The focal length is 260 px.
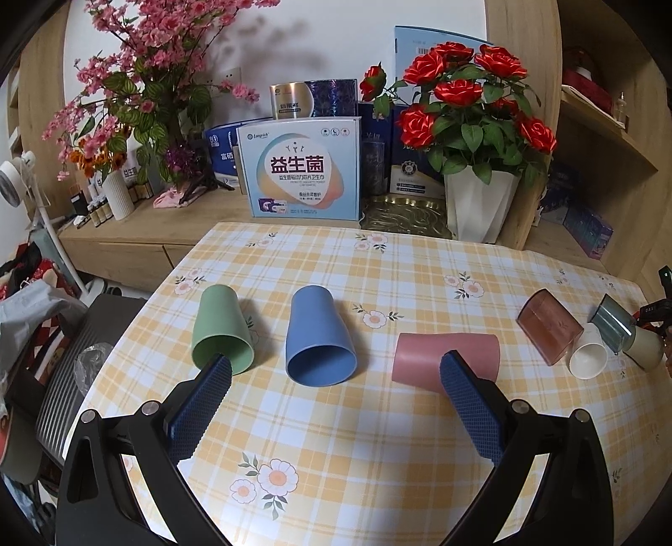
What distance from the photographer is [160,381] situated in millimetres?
257

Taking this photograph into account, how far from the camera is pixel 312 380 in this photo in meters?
0.264

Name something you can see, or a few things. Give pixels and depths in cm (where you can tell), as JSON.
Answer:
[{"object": "teal cup", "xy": [611, 321]}, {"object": "rose pot", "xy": [479, 206], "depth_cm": 42.7}, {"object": "white cup", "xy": [588, 357]}, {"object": "brown translucent cup", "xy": [548, 328], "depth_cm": 24.5}, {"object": "green cup", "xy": [221, 332], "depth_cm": 23.8}, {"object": "pink cup", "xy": [420, 358], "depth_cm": 23.0}]

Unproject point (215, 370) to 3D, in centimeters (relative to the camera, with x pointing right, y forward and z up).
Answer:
(-4.9, 9.5, -3.8)

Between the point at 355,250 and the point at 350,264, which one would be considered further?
the point at 355,250

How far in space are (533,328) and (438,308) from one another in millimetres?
147

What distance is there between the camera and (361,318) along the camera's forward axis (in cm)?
33.8

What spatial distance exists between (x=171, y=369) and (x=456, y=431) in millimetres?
344

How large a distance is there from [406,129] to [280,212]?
14.03 inches

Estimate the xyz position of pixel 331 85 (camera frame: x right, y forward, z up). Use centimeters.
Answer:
(-0.8, 47.6, 44.7)

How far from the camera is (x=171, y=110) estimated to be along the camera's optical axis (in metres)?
0.575

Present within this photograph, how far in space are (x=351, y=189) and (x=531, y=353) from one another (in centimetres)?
46.5

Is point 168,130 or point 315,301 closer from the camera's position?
point 315,301

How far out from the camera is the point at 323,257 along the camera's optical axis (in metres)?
0.438

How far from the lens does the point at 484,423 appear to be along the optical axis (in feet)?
0.221

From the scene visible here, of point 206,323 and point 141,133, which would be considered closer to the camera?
point 206,323

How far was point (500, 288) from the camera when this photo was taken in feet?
1.213

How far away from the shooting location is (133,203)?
0.840 metres
